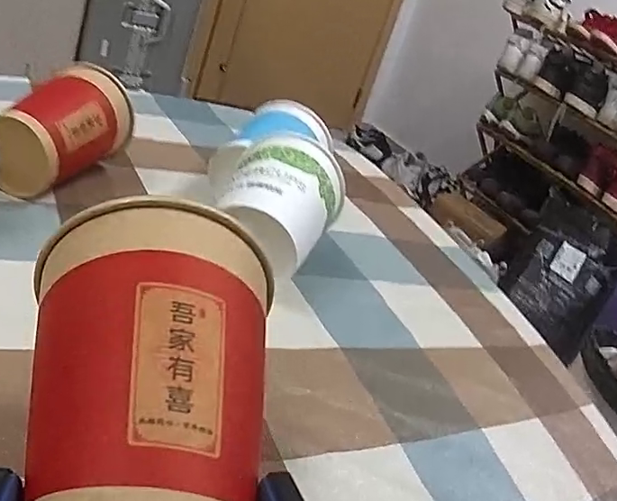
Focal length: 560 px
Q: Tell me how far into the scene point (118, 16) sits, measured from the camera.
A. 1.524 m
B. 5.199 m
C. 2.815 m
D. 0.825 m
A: A
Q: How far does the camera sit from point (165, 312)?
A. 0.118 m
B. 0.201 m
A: A
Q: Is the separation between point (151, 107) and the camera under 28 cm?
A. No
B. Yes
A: A
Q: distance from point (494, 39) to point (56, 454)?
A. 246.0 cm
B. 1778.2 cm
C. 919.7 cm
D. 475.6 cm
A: A
